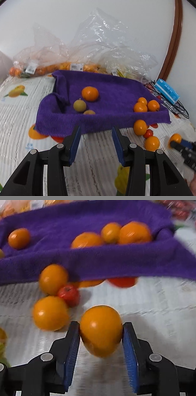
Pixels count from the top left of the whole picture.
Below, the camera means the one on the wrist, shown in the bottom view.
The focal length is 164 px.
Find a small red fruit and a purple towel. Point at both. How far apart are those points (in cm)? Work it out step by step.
Small red fruit: pixel (68, 294), depth ~ 16.0 cm
Purple towel: pixel (71, 229), depth ~ 29.4 cm
Difference in the image plane ~ 11.7 cm
Depth difference = 29.4 - 16.0 = 13.4 cm
Straight-line distance = sqrt(difference in the image plane**2 + depth difference**2) = sqrt(11.7**2 + 13.4**2) = 17.8 cm
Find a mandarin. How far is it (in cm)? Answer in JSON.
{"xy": [101, 334], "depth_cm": 10.5}
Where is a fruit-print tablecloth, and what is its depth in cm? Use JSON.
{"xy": [177, 305], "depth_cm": 15.6}
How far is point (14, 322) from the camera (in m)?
0.161
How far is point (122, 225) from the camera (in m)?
0.282
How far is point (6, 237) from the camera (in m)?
0.299
